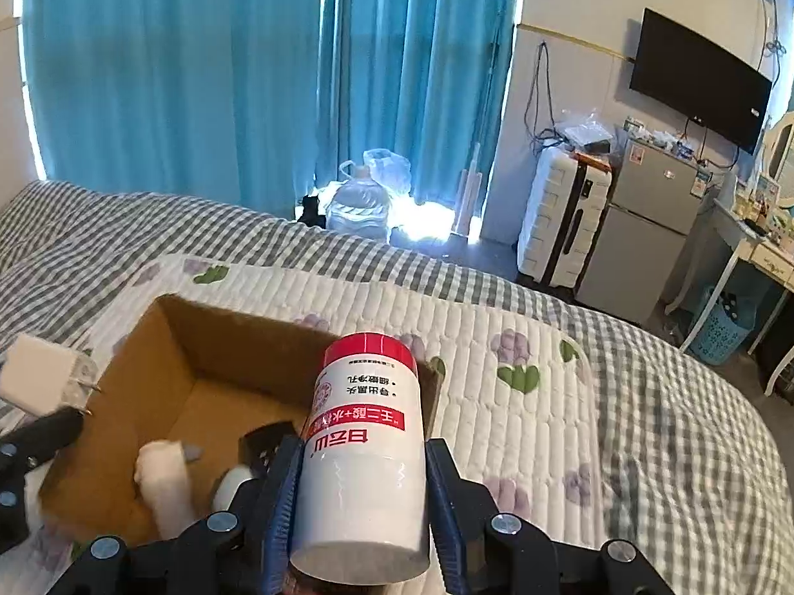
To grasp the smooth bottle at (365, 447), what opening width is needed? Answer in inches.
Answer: 1.2
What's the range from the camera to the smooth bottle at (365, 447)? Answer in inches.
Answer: 3.8
